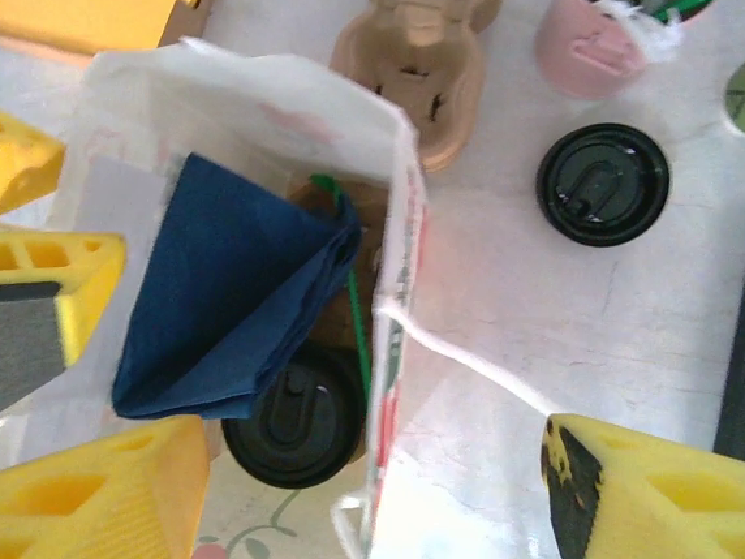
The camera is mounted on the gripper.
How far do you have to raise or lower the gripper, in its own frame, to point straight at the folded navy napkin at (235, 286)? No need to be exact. 7 cm down
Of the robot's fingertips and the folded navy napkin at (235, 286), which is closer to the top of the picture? the folded navy napkin at (235, 286)
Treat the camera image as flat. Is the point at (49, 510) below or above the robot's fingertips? below
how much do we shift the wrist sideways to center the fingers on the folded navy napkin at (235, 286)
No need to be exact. 7 cm left
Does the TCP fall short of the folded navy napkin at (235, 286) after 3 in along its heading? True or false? true
